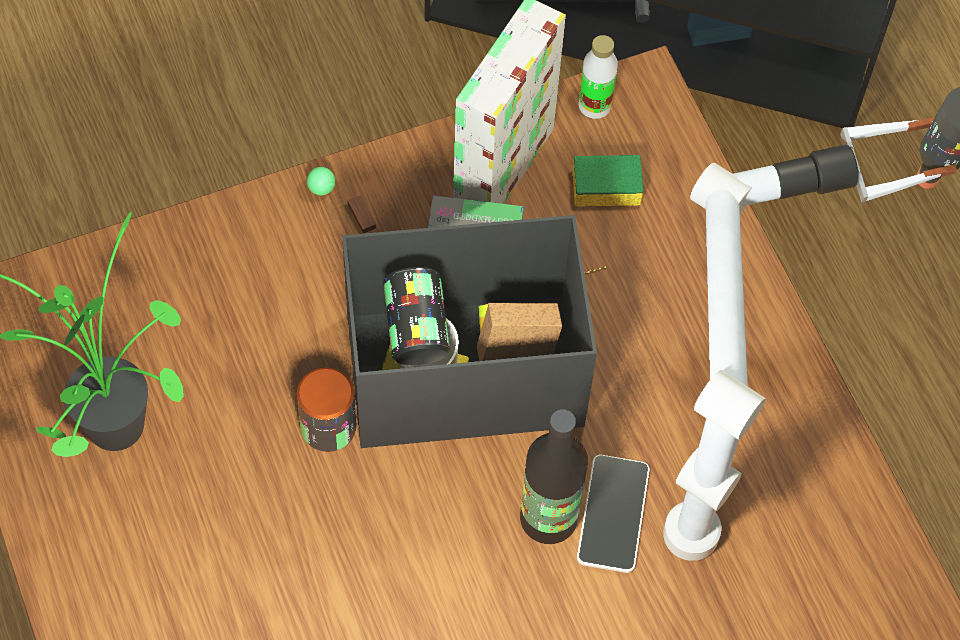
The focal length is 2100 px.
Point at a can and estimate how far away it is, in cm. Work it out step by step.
Location: (326, 409)
Endpoints: (298, 411), (354, 408)
Size in the image = √((354 − 298)² + (411 − 408)²) = 56 px
Physical size ≈ 7.3 cm
Depth = focal length × physical size ÷ size in the image = 2100 × 7.3 ÷ 56 = 273.8 cm
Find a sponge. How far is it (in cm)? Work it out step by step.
Location: (607, 180)
Endpoints: (573, 180), (642, 180)
Size in the image = 642 − 573 = 69 px
Physical size ≈ 9.7 cm
Depth = focal length × physical size ÷ size in the image = 2100 × 9.7 ÷ 69 = 295.2 cm
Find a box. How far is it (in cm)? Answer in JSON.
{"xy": [508, 105], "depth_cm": 271.8}
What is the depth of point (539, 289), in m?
2.860
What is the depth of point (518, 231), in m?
2.710
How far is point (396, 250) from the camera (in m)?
2.717
